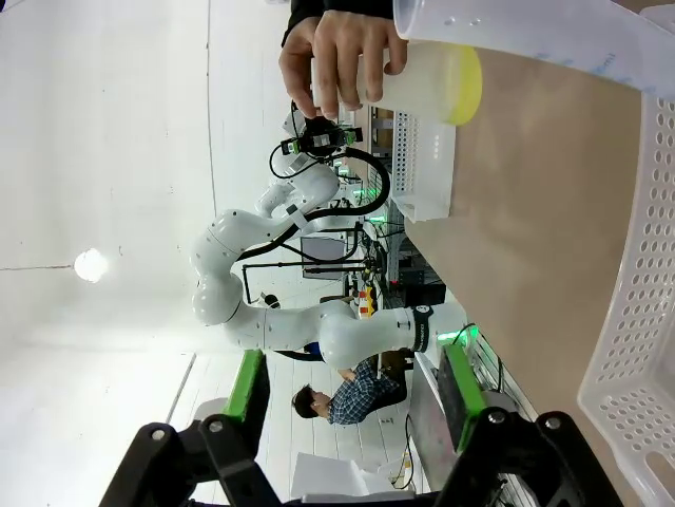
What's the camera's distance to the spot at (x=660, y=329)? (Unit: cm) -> 22.2 centimetres
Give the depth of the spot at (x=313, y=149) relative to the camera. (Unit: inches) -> 28.0 inches
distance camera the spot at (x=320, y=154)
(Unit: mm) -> 731 millimetres
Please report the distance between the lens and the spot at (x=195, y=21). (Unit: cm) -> 341.9 centimetres
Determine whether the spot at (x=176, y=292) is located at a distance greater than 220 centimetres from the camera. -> yes
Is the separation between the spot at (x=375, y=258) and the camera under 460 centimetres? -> yes
